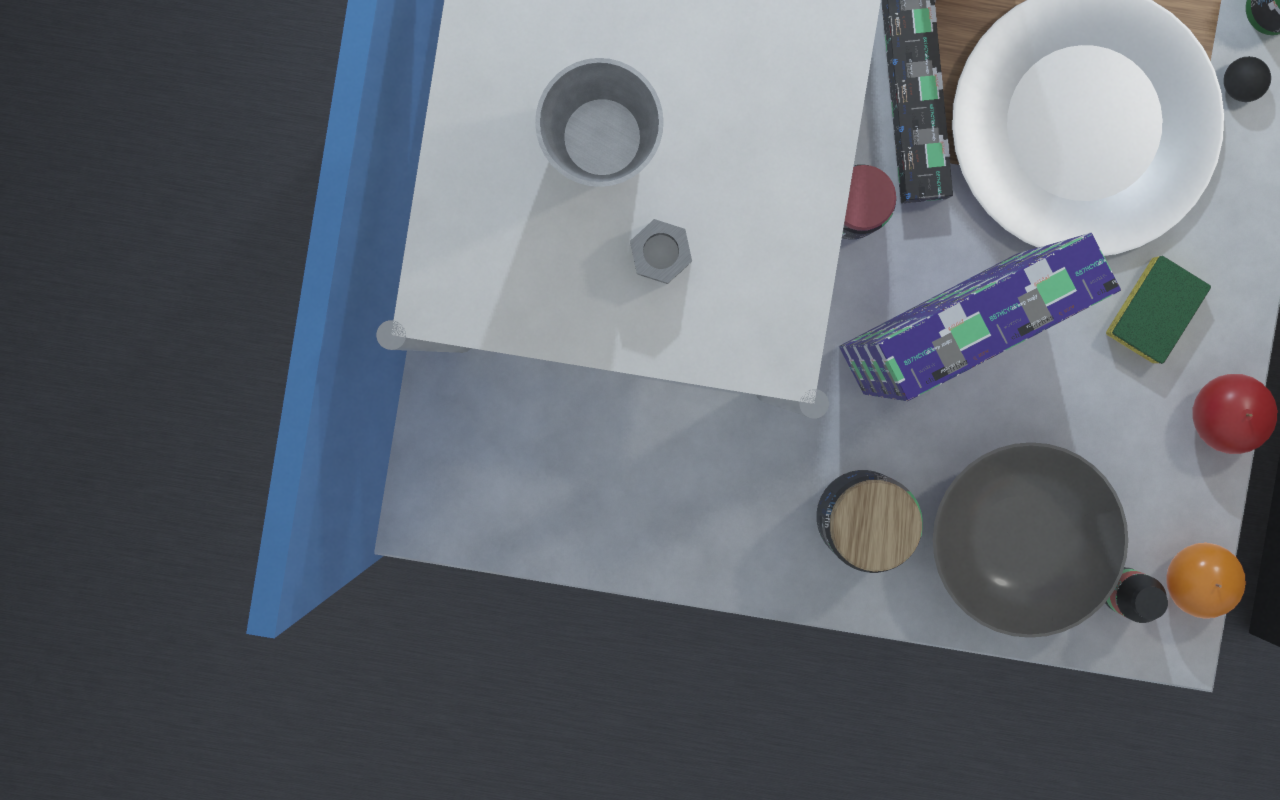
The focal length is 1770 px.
Q1. Less than 2 meters between the lens and the point at [475, 237]? Yes or no?
A1. Yes

Q2. What's the camera depth reading for the plate at [1088, 121]?
A2. Around 1.7 meters

Q3. From the camera, how far is the cup at [599, 122]?
A3. Around 1.2 meters

